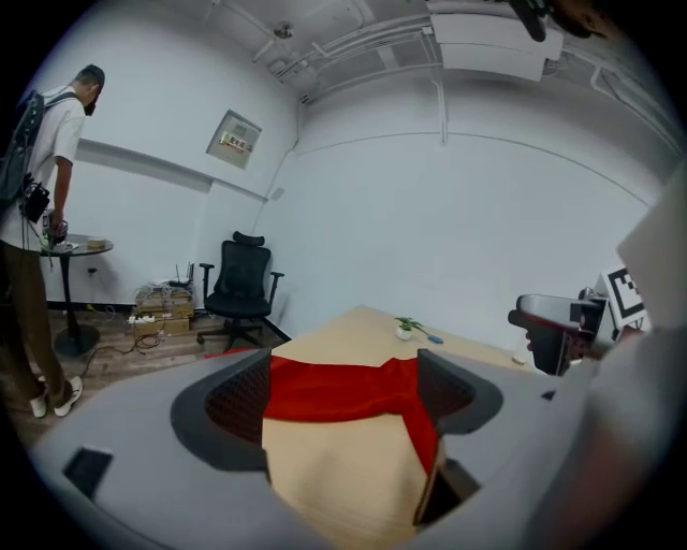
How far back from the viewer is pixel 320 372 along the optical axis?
0.977ft

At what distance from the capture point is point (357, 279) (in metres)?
1.185

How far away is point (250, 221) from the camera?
1.662m

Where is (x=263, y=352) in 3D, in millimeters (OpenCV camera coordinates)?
(-58, 55, 99)

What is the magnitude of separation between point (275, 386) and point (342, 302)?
1026 millimetres

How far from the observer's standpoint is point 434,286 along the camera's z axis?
3.026 ft

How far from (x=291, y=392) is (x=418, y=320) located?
35.95 inches

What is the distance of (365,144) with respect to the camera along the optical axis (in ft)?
3.983

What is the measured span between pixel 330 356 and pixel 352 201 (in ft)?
3.866

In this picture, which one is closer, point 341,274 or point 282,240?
point 341,274

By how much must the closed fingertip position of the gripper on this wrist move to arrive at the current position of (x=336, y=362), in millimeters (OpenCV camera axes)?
(-34, 158, 245)

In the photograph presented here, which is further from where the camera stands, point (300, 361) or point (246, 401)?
point (300, 361)

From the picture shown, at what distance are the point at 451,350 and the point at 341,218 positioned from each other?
115.7 cm

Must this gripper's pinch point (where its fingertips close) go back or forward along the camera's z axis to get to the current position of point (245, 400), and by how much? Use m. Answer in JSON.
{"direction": "back", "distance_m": 0.041}

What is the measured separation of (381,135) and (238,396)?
1.690 meters

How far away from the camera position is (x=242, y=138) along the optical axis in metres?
1.224

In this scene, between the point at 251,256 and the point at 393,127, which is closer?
the point at 393,127

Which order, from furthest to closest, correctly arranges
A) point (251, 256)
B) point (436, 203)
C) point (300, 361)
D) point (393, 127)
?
1. point (251, 256)
2. point (393, 127)
3. point (436, 203)
4. point (300, 361)

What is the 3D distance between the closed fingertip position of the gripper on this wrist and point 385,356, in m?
0.392

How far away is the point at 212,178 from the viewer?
1.186 metres

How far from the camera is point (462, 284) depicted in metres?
0.840

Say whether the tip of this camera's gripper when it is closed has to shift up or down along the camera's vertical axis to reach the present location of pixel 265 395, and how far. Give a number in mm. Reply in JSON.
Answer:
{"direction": "down", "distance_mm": 32}

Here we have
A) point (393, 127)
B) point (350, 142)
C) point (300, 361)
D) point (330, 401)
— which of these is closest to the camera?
point (330, 401)

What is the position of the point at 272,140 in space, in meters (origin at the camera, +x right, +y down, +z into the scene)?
(-0.884, -1.566, 1.485)

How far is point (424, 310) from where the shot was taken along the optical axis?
3.085ft

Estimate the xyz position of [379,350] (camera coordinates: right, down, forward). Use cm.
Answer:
(9.7, 23.6, 46.2)

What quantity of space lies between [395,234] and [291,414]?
1.074 m
